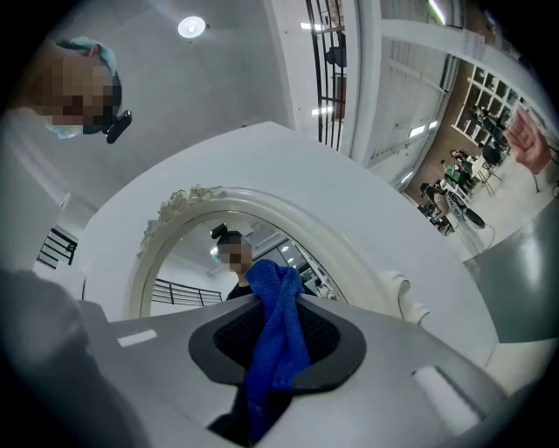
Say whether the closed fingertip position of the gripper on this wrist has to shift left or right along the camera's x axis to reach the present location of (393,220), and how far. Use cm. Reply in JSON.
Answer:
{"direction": "right", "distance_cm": 24.2}

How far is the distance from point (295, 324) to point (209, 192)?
31.8cm

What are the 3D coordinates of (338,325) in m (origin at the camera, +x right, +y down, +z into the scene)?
(0.030, 0.050, 0.055)

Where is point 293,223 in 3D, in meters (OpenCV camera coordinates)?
(0.023, -0.004, 0.221)

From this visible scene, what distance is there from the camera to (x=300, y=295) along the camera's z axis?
0.319 feet

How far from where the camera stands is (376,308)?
5.51 inches

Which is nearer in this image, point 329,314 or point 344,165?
point 329,314

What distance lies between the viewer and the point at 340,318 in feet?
0.199

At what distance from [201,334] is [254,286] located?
0.059 metres

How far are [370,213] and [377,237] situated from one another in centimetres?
5.7

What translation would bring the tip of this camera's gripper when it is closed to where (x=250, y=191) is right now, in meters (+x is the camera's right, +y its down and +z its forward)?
(-0.055, -0.127, 0.169)

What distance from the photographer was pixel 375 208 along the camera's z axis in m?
0.245

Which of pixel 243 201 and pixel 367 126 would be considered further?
pixel 367 126

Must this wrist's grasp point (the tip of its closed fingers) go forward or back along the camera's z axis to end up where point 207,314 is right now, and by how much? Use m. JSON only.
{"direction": "back", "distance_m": 0.043}

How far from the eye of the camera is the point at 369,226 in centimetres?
22.1

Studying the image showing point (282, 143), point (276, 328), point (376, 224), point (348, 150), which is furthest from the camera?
point (348, 150)

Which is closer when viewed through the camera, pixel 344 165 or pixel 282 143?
pixel 344 165

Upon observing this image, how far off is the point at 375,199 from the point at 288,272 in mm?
276

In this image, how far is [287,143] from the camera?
46.3 cm

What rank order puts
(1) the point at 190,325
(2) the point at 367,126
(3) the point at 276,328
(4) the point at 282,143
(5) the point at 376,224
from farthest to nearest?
(2) the point at 367,126 > (4) the point at 282,143 > (5) the point at 376,224 > (3) the point at 276,328 > (1) the point at 190,325

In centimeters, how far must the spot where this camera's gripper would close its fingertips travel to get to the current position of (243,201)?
20.2

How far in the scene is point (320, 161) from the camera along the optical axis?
14.47 inches

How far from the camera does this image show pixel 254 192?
0.887ft

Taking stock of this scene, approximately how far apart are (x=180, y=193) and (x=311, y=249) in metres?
0.344

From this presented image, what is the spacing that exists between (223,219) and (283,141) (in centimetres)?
39.4

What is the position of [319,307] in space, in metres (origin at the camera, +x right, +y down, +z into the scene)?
(0.026, 0.053, 0.076)

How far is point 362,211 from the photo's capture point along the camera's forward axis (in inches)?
9.62
